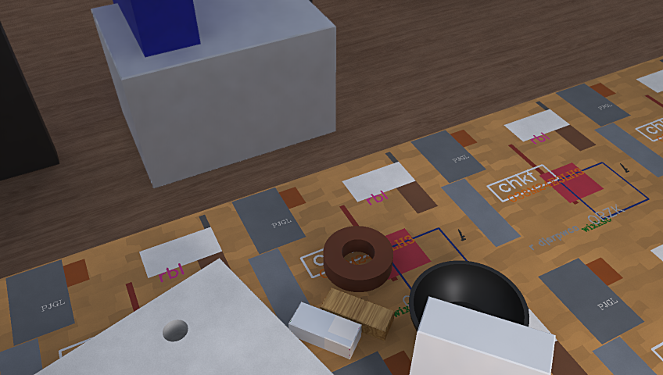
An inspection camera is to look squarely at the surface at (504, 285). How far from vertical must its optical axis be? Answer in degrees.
roughly 74 degrees

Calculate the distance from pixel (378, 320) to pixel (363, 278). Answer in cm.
roughly 5 centimeters

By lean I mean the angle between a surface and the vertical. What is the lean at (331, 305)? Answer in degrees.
roughly 89 degrees

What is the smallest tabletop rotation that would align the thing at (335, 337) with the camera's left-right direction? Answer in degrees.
roughly 24 degrees

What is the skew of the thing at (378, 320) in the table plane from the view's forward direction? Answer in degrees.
roughly 65 degrees

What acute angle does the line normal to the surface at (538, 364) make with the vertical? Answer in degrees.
roughly 0 degrees

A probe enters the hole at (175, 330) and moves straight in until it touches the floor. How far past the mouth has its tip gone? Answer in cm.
roughly 2 centimeters

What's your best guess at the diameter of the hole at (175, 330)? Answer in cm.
roughly 2 centimeters

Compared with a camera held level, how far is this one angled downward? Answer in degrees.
roughly 44 degrees

